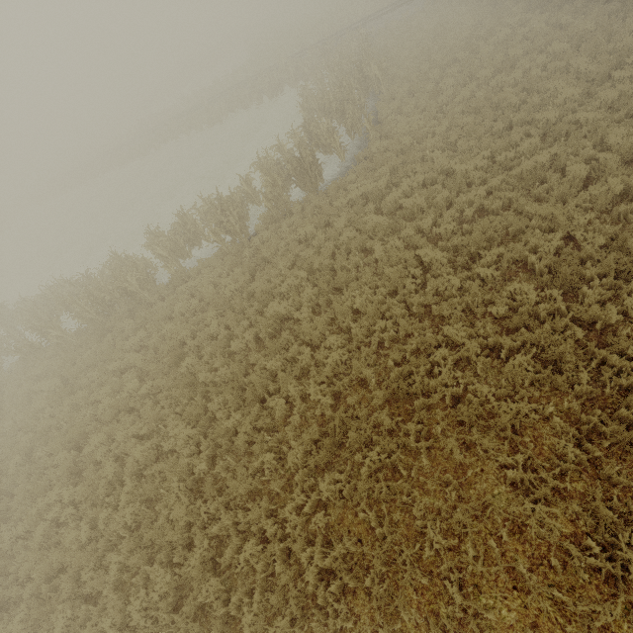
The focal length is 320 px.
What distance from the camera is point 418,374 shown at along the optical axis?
6.76m

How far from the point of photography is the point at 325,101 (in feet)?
54.9

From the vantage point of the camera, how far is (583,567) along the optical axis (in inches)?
183

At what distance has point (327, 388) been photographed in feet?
25.3

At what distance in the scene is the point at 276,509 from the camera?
694 centimetres

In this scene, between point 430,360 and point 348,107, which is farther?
point 348,107

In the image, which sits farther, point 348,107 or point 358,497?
point 348,107

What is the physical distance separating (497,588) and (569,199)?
880 cm

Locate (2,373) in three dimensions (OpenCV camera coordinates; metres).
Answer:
(-15.98, 2.89, 16.11)

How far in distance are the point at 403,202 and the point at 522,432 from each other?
7.60 m

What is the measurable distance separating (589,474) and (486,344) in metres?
2.77

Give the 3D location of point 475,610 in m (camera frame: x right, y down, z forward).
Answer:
(2.43, 4.50, 4.84)

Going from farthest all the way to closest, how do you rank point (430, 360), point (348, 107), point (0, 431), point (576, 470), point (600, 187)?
1. point (348, 107)
2. point (0, 431)
3. point (600, 187)
4. point (430, 360)
5. point (576, 470)

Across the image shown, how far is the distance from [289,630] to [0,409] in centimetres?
1670

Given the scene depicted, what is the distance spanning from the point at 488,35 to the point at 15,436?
2742cm

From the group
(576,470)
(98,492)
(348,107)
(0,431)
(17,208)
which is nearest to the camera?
(576,470)

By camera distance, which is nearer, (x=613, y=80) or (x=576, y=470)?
(x=576, y=470)

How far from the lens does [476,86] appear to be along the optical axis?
45.2 ft

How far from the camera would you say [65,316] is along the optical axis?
18.6 metres

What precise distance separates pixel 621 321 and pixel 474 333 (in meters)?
2.68

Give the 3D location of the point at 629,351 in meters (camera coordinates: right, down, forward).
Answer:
(5.49, 0.62, 5.55)
